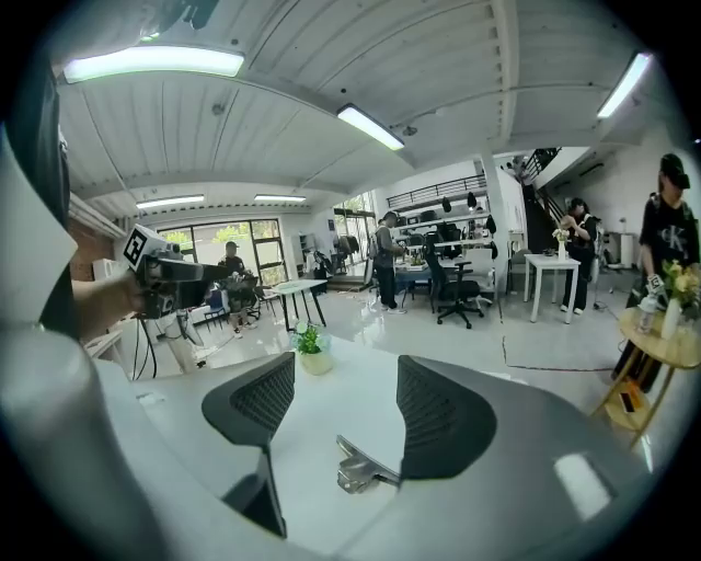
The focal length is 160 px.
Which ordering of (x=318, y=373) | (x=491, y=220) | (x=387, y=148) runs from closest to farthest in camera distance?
(x=318, y=373)
(x=491, y=220)
(x=387, y=148)

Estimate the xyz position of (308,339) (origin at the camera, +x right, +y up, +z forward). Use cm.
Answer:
(-11.8, -19.6, 48.4)

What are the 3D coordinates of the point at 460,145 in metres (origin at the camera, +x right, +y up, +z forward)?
(2.166, 2.478, 2.295)

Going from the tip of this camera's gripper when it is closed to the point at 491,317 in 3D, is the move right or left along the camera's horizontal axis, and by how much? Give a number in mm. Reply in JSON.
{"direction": "right", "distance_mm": 1972}

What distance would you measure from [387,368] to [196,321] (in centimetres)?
499.0

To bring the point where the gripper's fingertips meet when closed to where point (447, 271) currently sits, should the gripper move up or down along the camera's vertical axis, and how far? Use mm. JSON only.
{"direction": "up", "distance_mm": 129}

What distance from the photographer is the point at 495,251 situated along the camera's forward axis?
6.774 feet

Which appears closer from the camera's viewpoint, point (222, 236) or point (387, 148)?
point (387, 148)

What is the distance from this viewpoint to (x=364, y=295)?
391.5 centimetres

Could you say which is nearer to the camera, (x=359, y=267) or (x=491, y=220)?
(x=491, y=220)

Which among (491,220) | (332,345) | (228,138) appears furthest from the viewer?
(491,220)

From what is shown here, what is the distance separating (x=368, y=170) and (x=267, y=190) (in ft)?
7.948

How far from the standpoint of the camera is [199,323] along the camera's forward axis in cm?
338.2

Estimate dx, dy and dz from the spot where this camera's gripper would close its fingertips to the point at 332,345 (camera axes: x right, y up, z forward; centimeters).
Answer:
(-5.2, -24.0, 55.2)

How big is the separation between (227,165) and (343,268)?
178.99 inches

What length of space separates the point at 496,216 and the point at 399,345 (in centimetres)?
276.2

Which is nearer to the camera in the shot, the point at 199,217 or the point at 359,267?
the point at 199,217

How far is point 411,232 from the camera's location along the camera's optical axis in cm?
354.4

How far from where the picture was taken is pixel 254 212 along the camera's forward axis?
432.5 cm

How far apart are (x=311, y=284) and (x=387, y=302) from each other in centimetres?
127.9

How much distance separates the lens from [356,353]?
0.579m

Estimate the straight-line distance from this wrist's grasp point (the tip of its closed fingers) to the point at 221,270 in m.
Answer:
0.300

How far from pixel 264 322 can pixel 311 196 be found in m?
3.632

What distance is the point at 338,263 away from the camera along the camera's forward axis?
581.1 cm

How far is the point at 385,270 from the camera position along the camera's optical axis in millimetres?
2530

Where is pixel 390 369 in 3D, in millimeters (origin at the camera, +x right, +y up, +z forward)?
(136, -293, 466)

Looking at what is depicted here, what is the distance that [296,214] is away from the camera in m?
5.285
